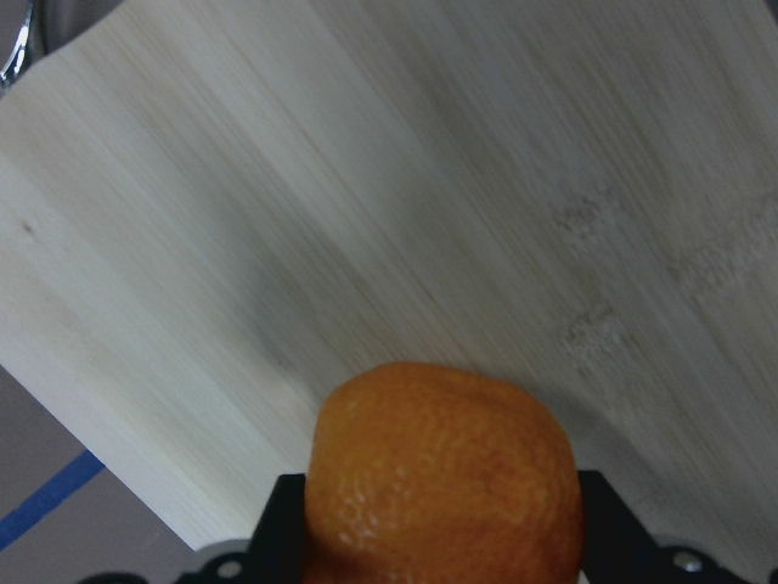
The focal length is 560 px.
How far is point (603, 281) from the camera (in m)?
0.160
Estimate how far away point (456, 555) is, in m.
0.121
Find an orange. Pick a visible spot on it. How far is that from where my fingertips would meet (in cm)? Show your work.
Where the fingertips would meet: pixel (435, 496), depth ≈ 16.0 cm
Orange: pixel (444, 477), depth ≈ 12.6 cm
Forward = object depth - fingertip depth = 12.6 - 16.0 = -3.4 cm
Right of the fingertips ≈ -0.1 cm
Down from the fingertips ≈ -1.7 cm
Distance = sqrt(forward^2 + right^2 + down^2) = sqrt((-3.4)^2 + (-0.1)^2 + (-1.7)^2) = 3.8 cm
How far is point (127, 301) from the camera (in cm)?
16.9
